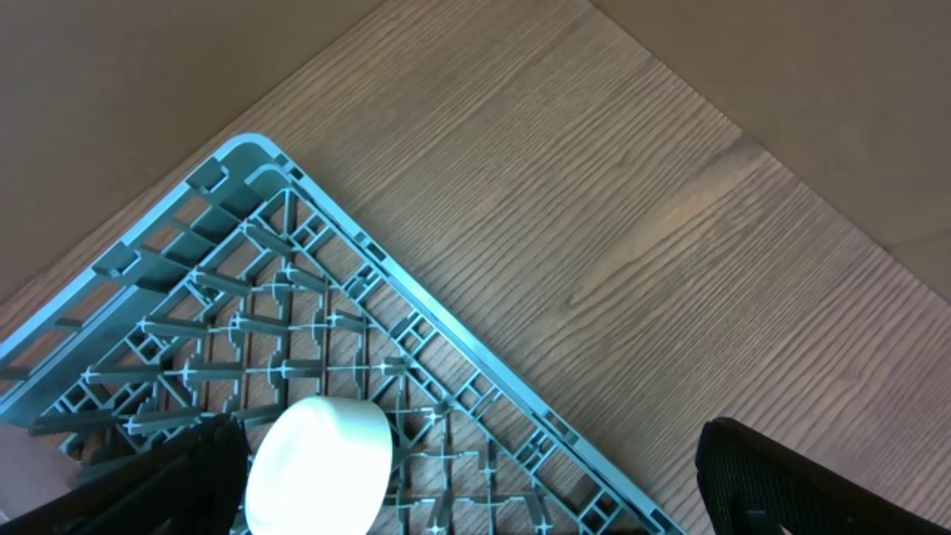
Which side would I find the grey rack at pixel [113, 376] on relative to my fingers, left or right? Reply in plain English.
The side of the gripper that the grey rack at pixel [113, 376] is on is the left.

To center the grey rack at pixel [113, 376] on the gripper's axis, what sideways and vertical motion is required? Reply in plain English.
The alignment correction needed for the grey rack at pixel [113, 376] in gripper coordinates is 11.3 inches left and 6.6 inches down.

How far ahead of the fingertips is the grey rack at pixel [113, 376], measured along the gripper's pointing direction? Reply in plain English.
Along the gripper's pointing direction, the grey rack at pixel [113, 376] lies ahead of the fingertips by 9.3 inches.

